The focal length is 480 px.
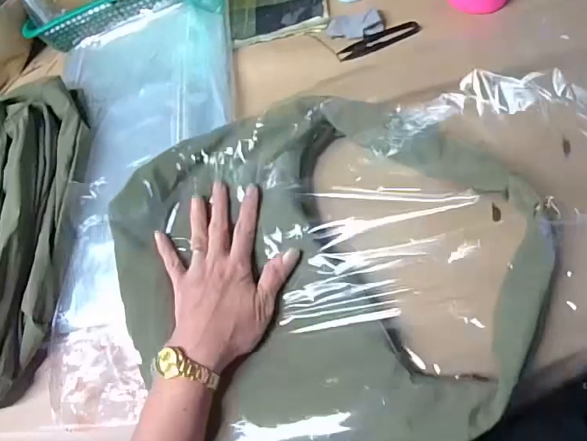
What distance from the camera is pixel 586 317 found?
1.118 feet

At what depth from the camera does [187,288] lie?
404 millimetres

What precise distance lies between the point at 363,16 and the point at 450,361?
0.41m

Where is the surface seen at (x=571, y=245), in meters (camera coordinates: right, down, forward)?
(0.240, 0.021, 0.367)

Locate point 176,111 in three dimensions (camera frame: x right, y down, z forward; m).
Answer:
(-0.139, -0.124, 0.537)

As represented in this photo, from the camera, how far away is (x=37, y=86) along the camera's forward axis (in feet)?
1.89

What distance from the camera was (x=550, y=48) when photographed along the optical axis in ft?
1.49

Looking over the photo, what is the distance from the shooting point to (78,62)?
639 millimetres

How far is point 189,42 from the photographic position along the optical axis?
1.899ft

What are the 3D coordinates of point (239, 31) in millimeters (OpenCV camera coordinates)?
(-77, -233, 570)

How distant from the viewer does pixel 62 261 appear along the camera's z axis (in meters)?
0.46

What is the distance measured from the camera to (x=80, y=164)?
0.52m

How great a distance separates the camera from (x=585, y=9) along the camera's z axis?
481 millimetres
